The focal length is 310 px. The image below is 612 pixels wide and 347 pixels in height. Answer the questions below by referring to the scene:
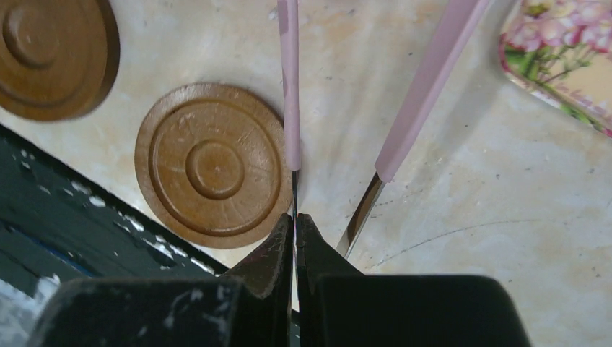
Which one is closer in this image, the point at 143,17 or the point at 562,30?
the point at 562,30

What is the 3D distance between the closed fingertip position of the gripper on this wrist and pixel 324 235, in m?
0.07

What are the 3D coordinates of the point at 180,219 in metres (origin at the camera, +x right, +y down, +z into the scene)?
(-0.086, 0.030, 0.214)

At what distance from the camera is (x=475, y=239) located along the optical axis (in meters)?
0.20

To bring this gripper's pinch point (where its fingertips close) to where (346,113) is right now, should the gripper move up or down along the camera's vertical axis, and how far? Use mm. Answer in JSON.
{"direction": "up", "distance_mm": 58}

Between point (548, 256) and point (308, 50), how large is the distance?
0.647 feet

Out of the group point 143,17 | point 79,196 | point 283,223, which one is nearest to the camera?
point 283,223

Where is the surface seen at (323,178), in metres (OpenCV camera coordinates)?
(0.011, 0.002, 0.203)

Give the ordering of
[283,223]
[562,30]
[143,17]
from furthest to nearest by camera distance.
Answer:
[143,17], [562,30], [283,223]

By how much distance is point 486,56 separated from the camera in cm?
17.3

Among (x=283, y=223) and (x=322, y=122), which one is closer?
(x=283, y=223)

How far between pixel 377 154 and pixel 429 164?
0.03 m

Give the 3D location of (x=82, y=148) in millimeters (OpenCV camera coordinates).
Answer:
(-161, -19, 222)

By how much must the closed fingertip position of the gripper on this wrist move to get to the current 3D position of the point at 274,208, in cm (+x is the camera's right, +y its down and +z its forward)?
(-1.6, 0.1, 5.3)

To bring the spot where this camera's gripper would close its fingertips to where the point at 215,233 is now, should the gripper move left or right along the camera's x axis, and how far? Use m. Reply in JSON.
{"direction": "left", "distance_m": 0.058}

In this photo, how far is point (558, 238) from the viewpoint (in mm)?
191

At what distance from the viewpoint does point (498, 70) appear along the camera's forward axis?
0.17m

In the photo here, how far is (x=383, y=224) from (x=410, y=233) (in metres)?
0.02

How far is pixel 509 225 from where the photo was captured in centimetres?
19.4

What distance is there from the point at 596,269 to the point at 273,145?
8.49 inches

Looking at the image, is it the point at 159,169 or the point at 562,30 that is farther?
the point at 159,169

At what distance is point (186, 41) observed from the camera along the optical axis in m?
0.19

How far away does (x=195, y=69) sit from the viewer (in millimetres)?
197

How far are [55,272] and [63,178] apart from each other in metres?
0.08

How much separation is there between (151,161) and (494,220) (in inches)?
8.81

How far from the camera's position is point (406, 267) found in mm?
210

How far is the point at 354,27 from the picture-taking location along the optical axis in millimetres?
179
